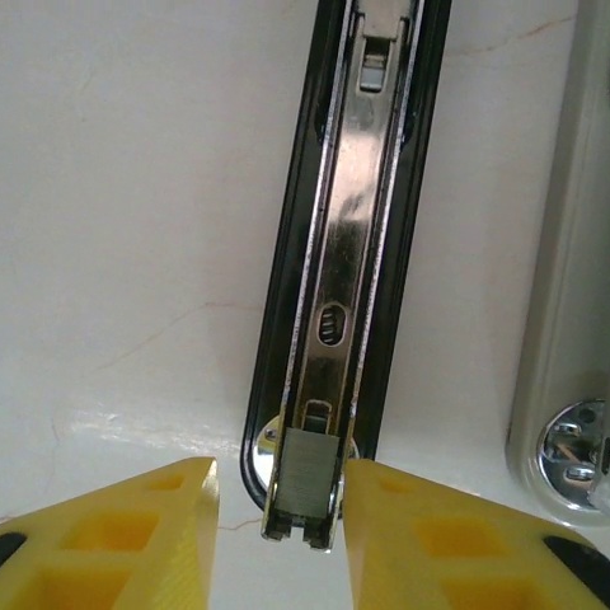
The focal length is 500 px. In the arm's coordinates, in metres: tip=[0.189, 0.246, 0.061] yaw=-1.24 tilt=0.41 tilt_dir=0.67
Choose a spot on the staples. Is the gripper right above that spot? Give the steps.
Staples: pixel (310, 493)
Going straight down, the gripper lands at: (291, 453)
Offset right in the image ≈ 0.003 m
Offset up in the image ≈ -0.009 m
Image right, in the arm's axes = (cos(yaw), sin(yaw)) = (cos(-1.24), sin(-1.24)) = (0.325, -0.946)
Image up, in the arm's axes = (-sin(yaw), cos(yaw)) = (0.946, 0.325)
Move = offset right · image right + offset up · image up = 0.003 · (0.325, -0.946) + (-0.009) · (0.946, 0.325) = (-0.008, -0.006) m
Target = tip + move = (0.189, 0.246) + (-0.008, -0.006) = (0.181, 0.240) m
Length of the move = √((-0.008)² + (-0.006)²) = 0.010 m
Lined up (within 0.02 m)? 0.010 < 0.02, so yes
